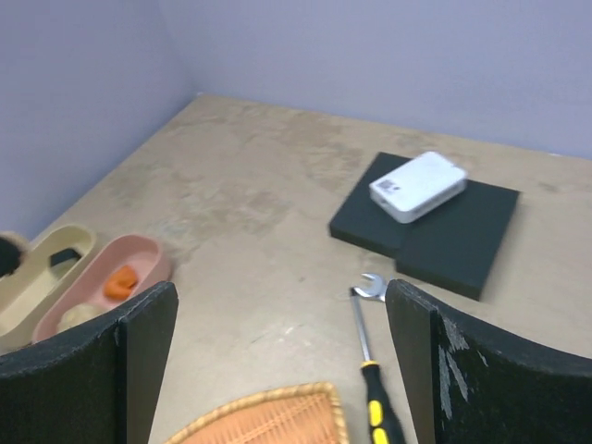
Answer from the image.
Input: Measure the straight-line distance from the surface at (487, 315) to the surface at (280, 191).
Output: About 0.338 m
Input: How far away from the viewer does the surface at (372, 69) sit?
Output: About 0.638 m
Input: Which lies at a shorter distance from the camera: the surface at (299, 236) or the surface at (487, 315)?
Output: The surface at (487, 315)
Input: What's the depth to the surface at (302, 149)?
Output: About 0.689 m
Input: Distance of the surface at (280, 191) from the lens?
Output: About 0.629 m
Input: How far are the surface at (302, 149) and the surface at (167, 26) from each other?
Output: About 0.407 m
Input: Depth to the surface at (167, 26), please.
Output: About 0.813 m
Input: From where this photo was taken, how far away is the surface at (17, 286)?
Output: About 0.569 m
